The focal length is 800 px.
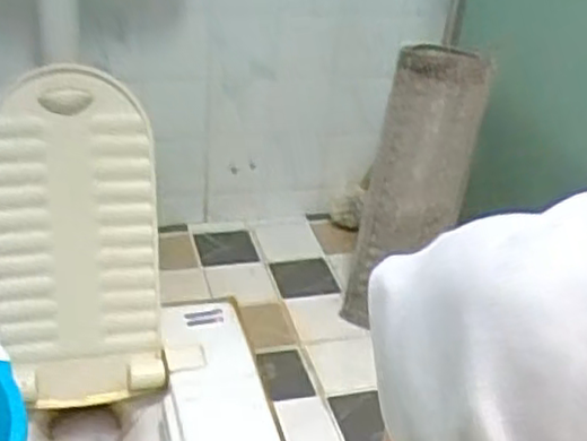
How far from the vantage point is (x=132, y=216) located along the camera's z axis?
107.5 centimetres

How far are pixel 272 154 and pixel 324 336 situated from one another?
0.407 m

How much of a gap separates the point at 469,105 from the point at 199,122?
1.536 ft

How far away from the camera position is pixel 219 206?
1.431m

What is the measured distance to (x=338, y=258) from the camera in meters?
1.313

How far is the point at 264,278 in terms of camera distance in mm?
1242

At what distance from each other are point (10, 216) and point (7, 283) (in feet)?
0.286

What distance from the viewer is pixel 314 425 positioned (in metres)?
0.995

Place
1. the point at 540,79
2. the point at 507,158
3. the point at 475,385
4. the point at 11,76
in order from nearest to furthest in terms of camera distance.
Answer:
the point at 475,385 < the point at 540,79 < the point at 507,158 < the point at 11,76

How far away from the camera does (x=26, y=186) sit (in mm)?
1016

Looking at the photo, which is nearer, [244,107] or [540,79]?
[540,79]

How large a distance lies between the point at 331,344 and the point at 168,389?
0.238 meters

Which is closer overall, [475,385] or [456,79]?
[475,385]

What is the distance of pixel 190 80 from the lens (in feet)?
4.257

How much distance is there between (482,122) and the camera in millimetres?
1075

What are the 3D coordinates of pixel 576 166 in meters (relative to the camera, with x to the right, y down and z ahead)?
(0.406, -0.077, 1.167)

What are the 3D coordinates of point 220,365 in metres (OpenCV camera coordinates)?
(-0.097, 0.193, 1.069)

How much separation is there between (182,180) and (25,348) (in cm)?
43.5

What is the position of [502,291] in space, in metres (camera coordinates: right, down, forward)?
(0.114, 0.038, 0.441)

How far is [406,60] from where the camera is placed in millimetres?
1104

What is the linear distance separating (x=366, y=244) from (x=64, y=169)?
0.427 meters

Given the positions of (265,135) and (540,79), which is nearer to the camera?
(540,79)

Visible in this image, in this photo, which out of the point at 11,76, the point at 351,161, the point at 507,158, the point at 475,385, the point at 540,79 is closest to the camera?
the point at 475,385
